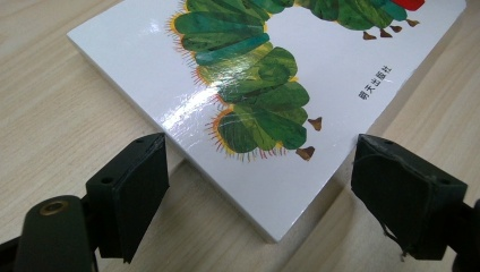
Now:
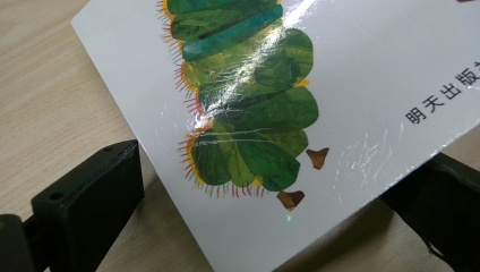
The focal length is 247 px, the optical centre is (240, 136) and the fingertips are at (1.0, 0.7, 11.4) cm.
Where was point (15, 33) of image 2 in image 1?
[8, 45]
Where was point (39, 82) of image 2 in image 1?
[44, 86]
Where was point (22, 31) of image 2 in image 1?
[15, 42]
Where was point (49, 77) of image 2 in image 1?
[54, 81]
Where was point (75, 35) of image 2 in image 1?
[72, 41]
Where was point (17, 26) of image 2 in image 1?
[9, 39]
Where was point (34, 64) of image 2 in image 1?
[35, 71]
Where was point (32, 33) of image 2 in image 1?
[26, 43]
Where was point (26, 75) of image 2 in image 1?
[30, 81]
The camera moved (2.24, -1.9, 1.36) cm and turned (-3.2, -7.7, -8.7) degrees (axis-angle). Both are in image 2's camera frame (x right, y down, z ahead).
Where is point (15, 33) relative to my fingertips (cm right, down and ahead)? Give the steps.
In image 1: (8, 45)
Lens distortion: small
With the camera's turn undone = (8, 45) rotated by (3.2, 7.7, 8.7) degrees = (74, 10)
Disparity in x = 74 − 15 = 59 px
Pixels from centre = 74 − 240 = -166 px
Depth = (focal length × move right − pixels from centre × move ahead) ÷ disparity = (247 × 2.24 − (-166) × 1.36) ÷ 59 = (553.28 − (-225.76)) ÷ 59 = 779.04 ÷ 59 = 13.2 cm
Right of the camera = (x − centre x) × depth ÷ focal length = (15 − 240) × 13.2 ÷ 247 = -12.0 cm
Down from the camera = (y − centre y) × depth ÷ focal length = (33 − 136) × 13.2 ÷ 247 = -5.5 cm
From the fingertips = (right, down, depth) − fingertips = (-12.0, -5.5, 13.2) − (1.0, 0.7, 11.4) = (-13.0, -6.2, 1.8) cm
If I closed now, would that point be between the fingertips? no
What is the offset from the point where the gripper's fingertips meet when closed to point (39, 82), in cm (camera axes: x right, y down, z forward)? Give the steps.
In image 1: (44, 86)
Lens distortion: small
With the camera's turn undone = (44, 86) rotated by (3.2, 7.7, 8.7) degrees = (100, 52)
Disparity in x = 100 − 39 = 61 px
Pixels from centre = 100 − 240 = -140 px
Depth = (focal length × move right − pixels from centre × move ahead) ÷ disparity = (247 × 2.24 − (-140) × 1.36) ÷ 61 = (553.28 − (-190.4)) ÷ 61 = 743.68 ÷ 61 = 12.2 cm
Right of the camera ≈ -10.1 cm
Down from the camera ≈ -2.7 cm
From the fingertips = (right, down, depth) − fingertips = (-10.1, -2.7, 12.2) − (1.0, 0.7, 11.4) = (-11.1, -3.4, 0.8) cm
If I closed now, would that point be between the fingertips? no
